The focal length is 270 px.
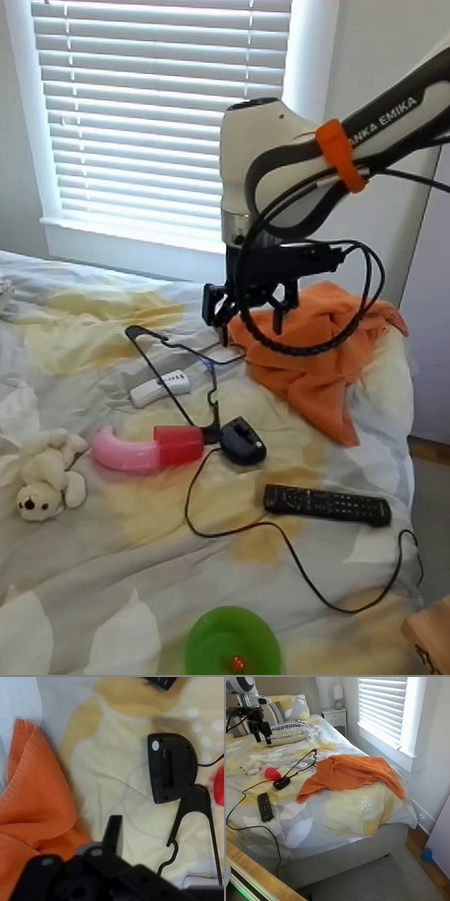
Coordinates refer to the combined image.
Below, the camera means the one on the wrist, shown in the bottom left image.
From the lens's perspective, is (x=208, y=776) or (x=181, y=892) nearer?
(x=181, y=892)

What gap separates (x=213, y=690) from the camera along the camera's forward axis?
36.5 cm

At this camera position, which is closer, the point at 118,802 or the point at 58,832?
the point at 58,832

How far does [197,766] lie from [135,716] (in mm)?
114

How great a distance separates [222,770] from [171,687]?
0.452ft

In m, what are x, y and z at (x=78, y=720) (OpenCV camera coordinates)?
(-0.048, -0.100, 0.408)

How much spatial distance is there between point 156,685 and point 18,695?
195 millimetres

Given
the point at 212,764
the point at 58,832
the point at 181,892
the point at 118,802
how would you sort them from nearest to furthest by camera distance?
the point at 181,892
the point at 212,764
the point at 58,832
the point at 118,802

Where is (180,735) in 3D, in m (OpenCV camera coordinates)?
(0.094, -0.073, 0.368)

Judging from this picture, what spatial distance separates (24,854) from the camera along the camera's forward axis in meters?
0.427

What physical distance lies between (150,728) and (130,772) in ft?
0.239

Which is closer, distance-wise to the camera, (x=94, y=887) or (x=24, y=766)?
(x=94, y=887)

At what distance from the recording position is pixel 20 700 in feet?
1.352

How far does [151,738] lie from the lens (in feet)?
1.205

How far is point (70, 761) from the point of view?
0.427m

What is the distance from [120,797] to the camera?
1.431 feet

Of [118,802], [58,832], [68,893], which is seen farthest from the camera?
[118,802]

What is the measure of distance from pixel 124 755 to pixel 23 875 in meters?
0.326

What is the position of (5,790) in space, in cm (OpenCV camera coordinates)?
(-15.8, 0.3, 43.1)

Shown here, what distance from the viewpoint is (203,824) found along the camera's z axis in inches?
16.88

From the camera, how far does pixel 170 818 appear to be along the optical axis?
43.1 centimetres

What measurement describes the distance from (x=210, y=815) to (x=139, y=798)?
0.114 metres

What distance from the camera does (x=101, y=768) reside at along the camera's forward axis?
16.71 inches
